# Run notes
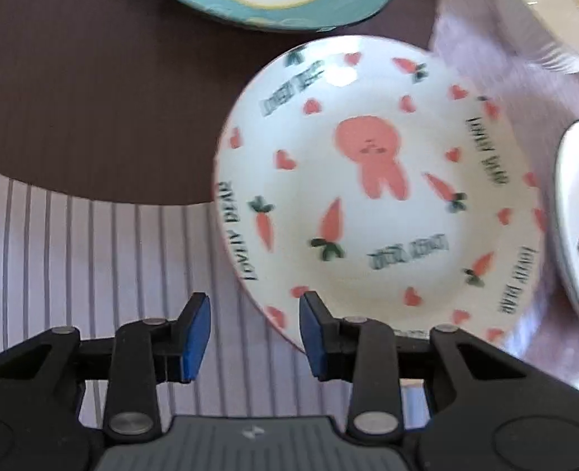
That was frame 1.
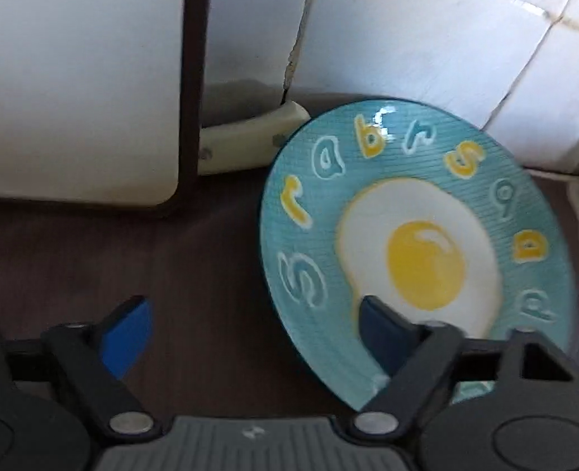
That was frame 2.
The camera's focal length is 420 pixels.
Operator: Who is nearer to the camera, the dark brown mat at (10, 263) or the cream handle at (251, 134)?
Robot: the dark brown mat
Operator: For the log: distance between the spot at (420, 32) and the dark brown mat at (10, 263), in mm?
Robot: 259 mm
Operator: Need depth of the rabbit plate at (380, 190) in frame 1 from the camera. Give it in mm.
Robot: 234 mm
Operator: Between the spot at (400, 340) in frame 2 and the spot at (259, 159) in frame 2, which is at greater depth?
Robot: the spot at (259, 159) in frame 2
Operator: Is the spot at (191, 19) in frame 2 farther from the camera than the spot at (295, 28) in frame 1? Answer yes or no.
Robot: no
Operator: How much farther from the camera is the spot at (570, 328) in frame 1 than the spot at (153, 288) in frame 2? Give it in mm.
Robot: 78 mm
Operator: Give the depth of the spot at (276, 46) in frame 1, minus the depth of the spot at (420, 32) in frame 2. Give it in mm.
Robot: 36 mm
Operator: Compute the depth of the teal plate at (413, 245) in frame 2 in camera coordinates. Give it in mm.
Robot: 224 mm
